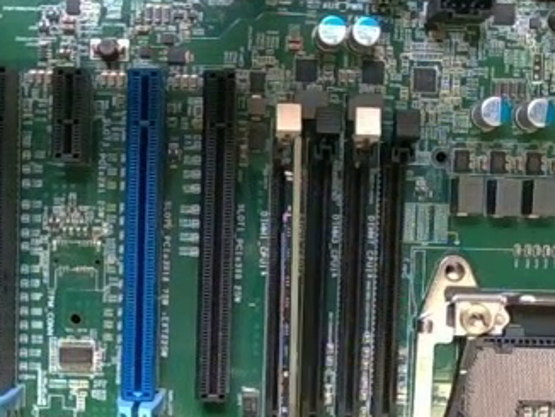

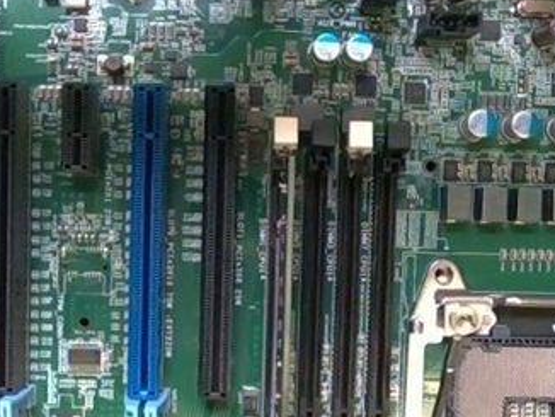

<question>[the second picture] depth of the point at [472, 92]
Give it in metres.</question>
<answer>0.205 m</answer>
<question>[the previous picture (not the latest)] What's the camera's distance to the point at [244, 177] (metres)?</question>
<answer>0.190 m</answer>
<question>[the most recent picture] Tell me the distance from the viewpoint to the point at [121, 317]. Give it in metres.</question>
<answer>0.197 m</answer>
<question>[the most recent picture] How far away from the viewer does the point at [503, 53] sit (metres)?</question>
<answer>0.206 m</answer>
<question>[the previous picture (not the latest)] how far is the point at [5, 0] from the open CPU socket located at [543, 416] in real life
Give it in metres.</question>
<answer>0.193 m</answer>
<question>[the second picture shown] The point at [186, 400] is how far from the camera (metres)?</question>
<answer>0.199 m</answer>
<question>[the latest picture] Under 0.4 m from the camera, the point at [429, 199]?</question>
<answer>yes</answer>
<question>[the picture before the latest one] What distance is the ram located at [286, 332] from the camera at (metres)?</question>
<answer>0.189 m</answer>
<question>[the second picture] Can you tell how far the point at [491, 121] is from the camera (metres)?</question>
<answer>0.198 m</answer>
